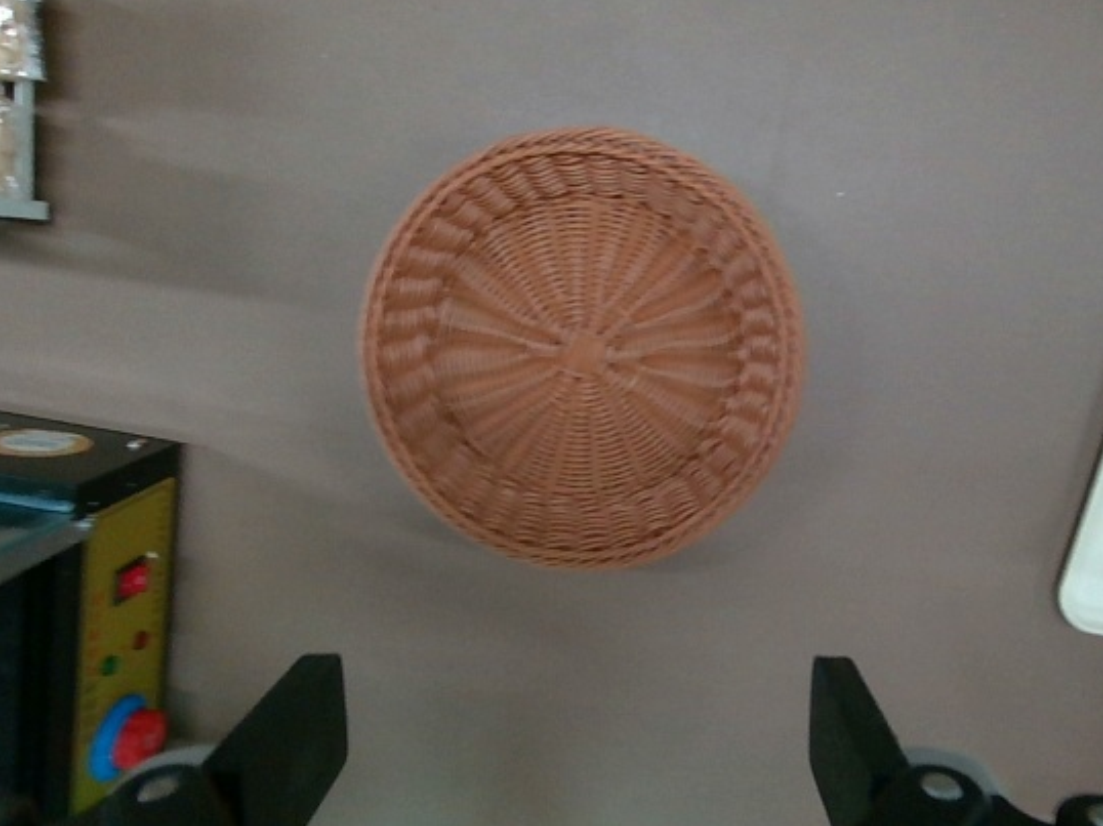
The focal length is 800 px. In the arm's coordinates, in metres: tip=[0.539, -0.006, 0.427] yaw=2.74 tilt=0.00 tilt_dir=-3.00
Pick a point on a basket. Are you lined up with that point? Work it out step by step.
Basket: at (581, 337)
Where the gripper would land: (621, 392)
Offset right in the picture ≈ -0.028 m
Offset up in the picture ≈ 0.040 m
Picture right, in the arm's axes = (cos(yaw), sin(yaw)) = (cos(2.74), sin(2.74)) = (-0.920, 0.391)
Picture up, in the arm's axes = (-sin(yaw), cos(yaw)) = (-0.391, -0.920)
Move = offset right · picture right + offset up · picture up = -0.028 · (-0.920, 0.391) + 0.040 · (-0.391, -0.920) = (0.010, -0.048) m
Target = tip + move = (0.539, -0.006) + (0.010, -0.048) = (0.549, -0.054) m
Length of the move = √(0.010² + (-0.048)²) = 0.049 m
Lined up (within 0.02 m)? 0.049 ≥ 0.02, so no
